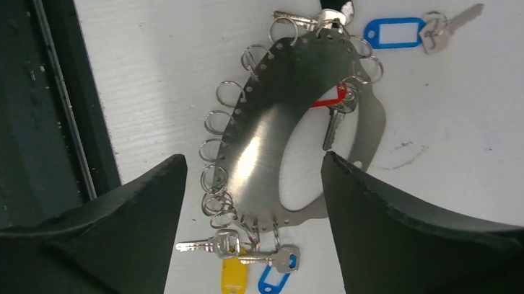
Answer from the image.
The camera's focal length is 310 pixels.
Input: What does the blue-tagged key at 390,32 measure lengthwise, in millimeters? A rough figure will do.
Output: 42 millimetres
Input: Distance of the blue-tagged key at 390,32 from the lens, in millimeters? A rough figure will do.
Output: 235 millimetres
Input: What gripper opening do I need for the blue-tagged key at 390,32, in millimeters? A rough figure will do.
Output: 22 millimetres
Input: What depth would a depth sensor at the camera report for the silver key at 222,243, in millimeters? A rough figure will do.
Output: 265 millimetres
